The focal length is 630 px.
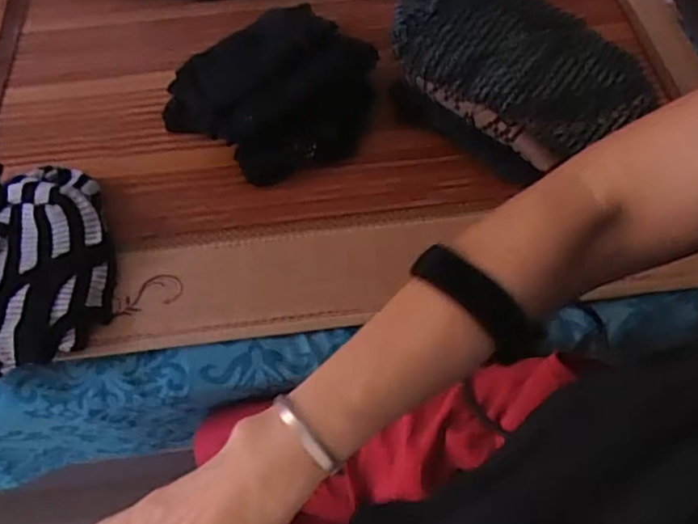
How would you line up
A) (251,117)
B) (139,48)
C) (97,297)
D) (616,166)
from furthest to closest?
(139,48) > (251,117) > (97,297) > (616,166)

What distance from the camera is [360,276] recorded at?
627mm

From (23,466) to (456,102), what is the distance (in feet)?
2.01

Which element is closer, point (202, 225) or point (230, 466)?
point (230, 466)

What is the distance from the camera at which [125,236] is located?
0.65 metres

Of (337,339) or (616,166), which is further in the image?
(337,339)

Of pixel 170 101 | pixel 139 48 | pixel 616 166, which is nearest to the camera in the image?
pixel 616 166

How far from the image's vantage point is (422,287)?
0.33 m

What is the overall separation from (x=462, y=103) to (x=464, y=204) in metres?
0.10

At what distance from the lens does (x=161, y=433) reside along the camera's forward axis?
68.2cm

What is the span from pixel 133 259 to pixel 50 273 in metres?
0.08

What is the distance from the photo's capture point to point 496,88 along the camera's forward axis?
625 millimetres

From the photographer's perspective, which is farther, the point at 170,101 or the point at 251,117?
the point at 170,101

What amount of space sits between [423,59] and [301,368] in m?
0.33

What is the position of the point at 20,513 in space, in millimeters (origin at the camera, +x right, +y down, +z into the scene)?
(-546, 419, 1038)

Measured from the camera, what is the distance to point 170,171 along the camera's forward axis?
2.335 feet

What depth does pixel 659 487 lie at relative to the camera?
0.681ft

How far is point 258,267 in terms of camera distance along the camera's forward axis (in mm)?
635

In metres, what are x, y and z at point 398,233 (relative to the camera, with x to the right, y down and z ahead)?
(0.052, -0.030, 0.653)

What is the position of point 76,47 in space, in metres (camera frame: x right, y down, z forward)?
(-0.366, -0.287, 0.847)

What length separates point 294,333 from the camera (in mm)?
604

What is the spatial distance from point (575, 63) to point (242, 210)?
368 millimetres

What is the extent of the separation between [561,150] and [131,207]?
453mm
